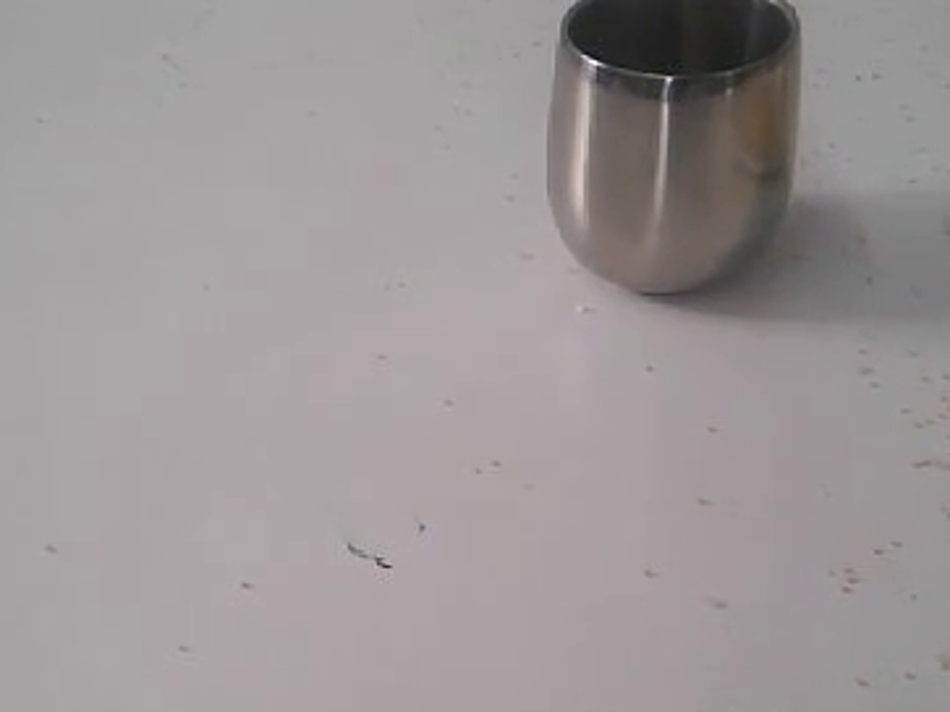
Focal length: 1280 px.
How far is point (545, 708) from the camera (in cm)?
29.0
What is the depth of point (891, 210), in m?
0.430
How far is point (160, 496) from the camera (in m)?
0.350
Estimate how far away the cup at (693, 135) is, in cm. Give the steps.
Physical span ~ 6.9 cm
Endpoints: (551, 127), (794, 142)
Span in pixels = sqrt((794 - 551)**2 + (142 - 127)**2) = 243 px
Depth = focal length * physical span / span in pixels = 1280 * 6.9 / 243 = 36.3 cm
